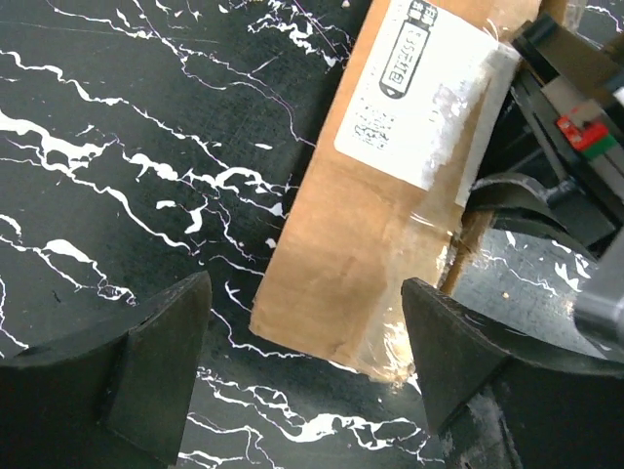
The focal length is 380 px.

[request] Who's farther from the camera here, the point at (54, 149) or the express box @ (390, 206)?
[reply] point at (54, 149)
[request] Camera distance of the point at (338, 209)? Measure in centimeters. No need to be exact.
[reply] 16
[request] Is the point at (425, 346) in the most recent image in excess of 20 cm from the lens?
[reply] No.
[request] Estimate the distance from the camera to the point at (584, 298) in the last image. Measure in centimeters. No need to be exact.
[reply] 8
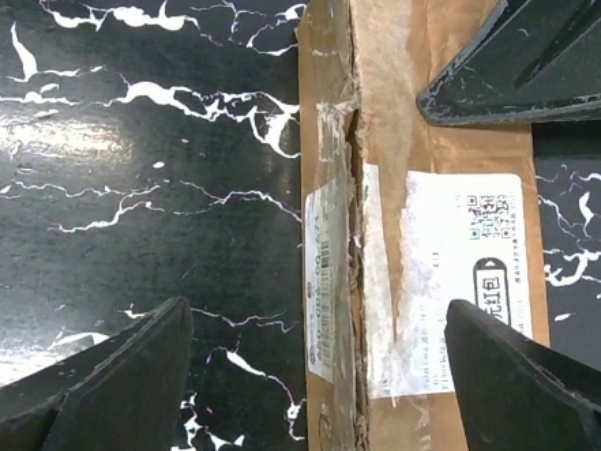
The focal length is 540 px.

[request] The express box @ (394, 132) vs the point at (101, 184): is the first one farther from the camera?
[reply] No.
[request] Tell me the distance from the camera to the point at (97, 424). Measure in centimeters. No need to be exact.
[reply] 9
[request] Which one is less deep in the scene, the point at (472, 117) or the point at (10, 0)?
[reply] point at (472, 117)
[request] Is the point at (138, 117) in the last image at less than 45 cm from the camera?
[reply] Yes.
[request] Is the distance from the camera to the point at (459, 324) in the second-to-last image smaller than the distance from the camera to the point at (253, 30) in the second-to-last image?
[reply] Yes.
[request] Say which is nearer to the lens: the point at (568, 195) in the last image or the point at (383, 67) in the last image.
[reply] point at (383, 67) in the last image
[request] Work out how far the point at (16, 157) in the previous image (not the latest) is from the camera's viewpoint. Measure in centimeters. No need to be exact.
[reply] 22
